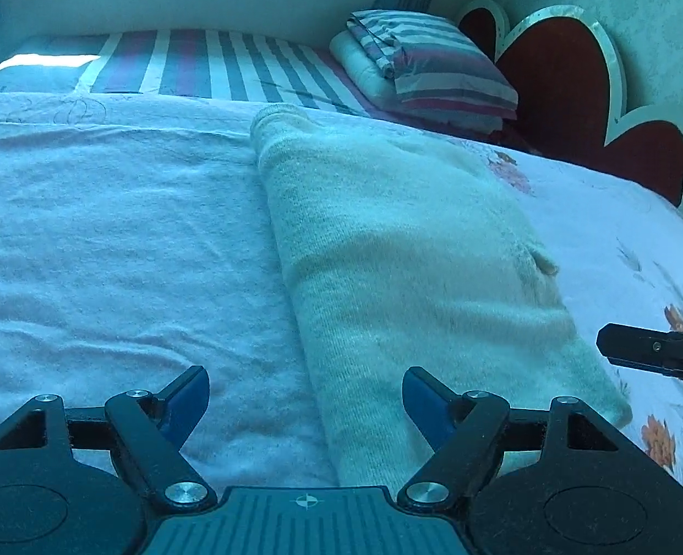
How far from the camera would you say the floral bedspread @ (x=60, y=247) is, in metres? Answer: The camera is 0.177 m from the floral bedspread @ (x=60, y=247).
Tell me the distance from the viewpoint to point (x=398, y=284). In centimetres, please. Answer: Roughly 19.7 cm from the viewpoint.
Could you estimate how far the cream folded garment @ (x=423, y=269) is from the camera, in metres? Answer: It's 0.208 m away.
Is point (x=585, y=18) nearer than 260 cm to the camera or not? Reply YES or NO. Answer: YES
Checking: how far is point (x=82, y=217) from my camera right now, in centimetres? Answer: Approximately 19.6 cm.
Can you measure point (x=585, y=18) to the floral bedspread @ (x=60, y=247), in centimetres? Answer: That's roughly 166.5 cm.
